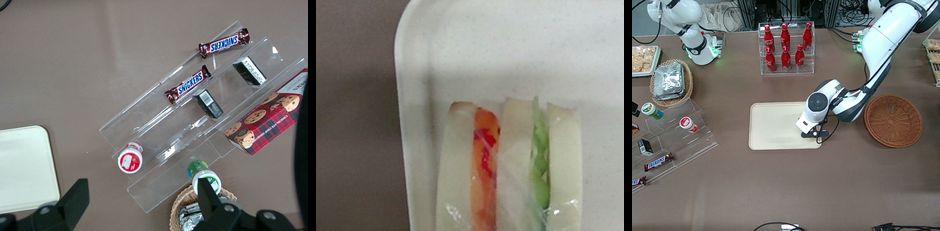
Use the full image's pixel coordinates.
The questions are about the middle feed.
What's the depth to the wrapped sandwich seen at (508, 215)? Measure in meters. About 0.127 m.
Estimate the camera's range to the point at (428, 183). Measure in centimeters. About 19.6 cm.
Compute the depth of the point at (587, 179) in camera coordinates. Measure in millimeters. About 183 mm.
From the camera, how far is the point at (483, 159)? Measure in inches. About 5.3 in.
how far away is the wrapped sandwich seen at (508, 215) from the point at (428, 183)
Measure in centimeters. About 7.5 cm.
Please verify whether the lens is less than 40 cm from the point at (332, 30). Yes.
